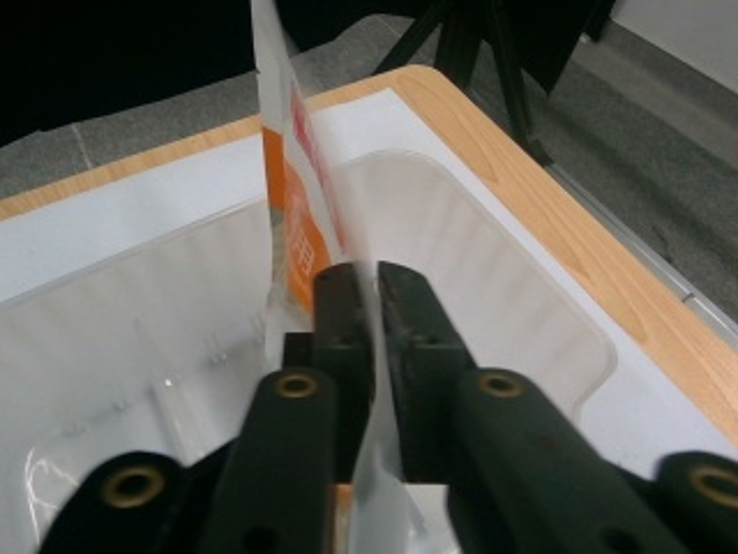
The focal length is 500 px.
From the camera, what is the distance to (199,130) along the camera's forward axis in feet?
3.875

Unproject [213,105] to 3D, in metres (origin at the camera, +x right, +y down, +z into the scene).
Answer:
(-0.392, -0.431, 1.222)

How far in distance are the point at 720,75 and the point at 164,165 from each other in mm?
1507

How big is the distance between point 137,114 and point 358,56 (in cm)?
60.3

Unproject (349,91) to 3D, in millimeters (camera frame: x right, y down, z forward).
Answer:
(-17, -154, 414)

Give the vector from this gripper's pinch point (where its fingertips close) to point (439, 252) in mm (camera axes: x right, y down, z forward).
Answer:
(34, -18, 129)

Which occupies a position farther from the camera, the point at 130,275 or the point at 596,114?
the point at 596,114

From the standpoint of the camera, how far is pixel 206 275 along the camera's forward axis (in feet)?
0.701

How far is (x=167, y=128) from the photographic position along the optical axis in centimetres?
117.3

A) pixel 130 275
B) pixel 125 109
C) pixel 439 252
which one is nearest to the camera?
pixel 130 275

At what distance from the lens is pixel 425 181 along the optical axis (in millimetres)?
229

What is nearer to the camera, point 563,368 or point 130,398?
point 563,368

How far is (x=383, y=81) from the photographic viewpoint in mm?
426

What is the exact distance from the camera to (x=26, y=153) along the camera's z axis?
1098 mm

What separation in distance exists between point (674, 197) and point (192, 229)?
131.0cm

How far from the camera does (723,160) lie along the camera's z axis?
1.312 meters

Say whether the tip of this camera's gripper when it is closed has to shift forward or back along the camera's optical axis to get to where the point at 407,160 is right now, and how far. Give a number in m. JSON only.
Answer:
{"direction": "forward", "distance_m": 0.115}

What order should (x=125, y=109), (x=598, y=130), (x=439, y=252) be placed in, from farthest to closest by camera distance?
(x=598, y=130) > (x=125, y=109) > (x=439, y=252)

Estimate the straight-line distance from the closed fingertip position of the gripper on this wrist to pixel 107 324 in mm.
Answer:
140

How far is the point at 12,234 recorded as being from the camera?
296mm

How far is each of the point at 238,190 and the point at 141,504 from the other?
0.978ft

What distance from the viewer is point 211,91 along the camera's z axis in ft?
4.098

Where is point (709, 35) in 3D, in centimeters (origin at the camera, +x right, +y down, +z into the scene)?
(83.9, -60.0, 132.4)

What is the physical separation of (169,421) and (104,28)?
1.039 meters

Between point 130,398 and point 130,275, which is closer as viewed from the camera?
point 130,275

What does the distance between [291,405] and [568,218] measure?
0.332 metres

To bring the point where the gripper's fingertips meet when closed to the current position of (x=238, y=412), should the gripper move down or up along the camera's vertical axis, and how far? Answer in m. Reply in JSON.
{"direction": "down", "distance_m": 0.061}
